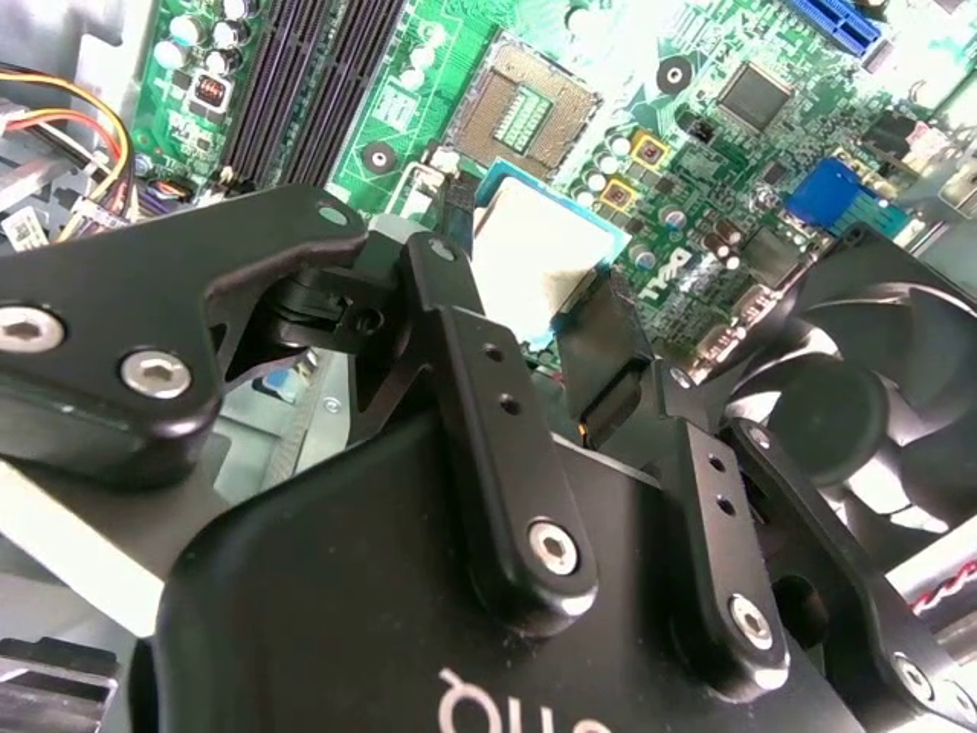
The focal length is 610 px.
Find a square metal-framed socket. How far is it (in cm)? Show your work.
Pixel: (527, 115)
Endpoints: (472, 85), (571, 145)
Span in pixels = √((571 - 472)² + (145 - 85)²) = 116 px
Physical span ≈ 4.0 cm
Distance = focal length · physical span / span in pixels = 610 · 4.0 / 116 = 21.0 cm
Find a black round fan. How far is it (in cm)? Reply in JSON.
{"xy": [825, 413], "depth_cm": 16.6}
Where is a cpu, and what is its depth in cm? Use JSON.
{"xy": [527, 252], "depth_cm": 14.9}
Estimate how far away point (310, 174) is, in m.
0.217
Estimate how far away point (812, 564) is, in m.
0.106
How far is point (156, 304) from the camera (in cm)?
7.1
